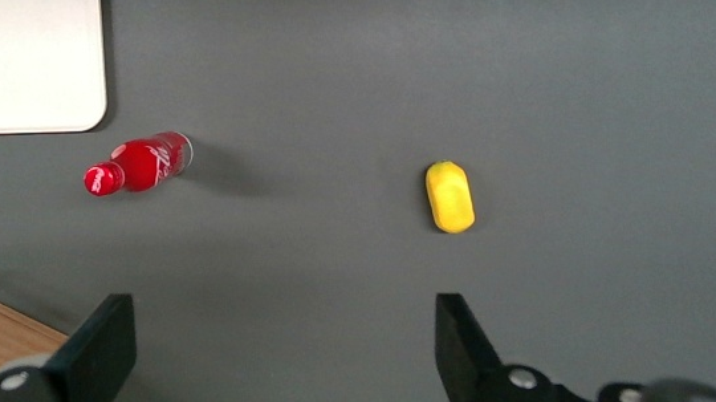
[INFO] the bottle at pixel x=141, y=163 fingertip range: 35.9cm
